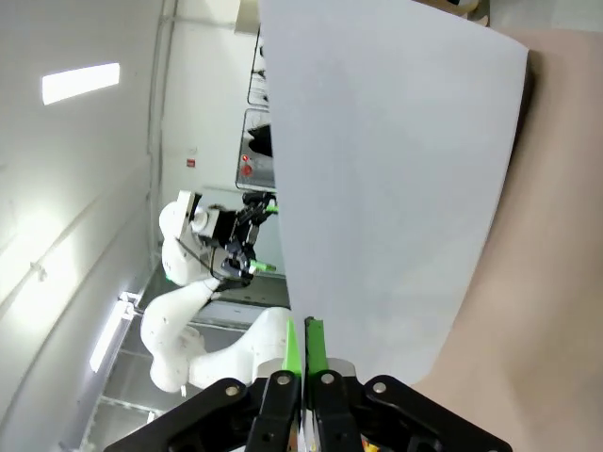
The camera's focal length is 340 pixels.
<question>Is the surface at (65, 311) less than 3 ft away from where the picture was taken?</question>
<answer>no</answer>
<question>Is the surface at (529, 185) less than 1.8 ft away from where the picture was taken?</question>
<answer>yes</answer>
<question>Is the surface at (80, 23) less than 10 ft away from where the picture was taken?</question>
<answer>yes</answer>
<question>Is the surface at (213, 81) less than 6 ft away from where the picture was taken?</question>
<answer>no</answer>
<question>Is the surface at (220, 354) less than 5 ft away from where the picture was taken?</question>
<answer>yes</answer>
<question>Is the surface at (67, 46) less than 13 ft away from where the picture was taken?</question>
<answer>yes</answer>
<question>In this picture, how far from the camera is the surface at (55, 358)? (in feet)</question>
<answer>about 7.2 ft</answer>
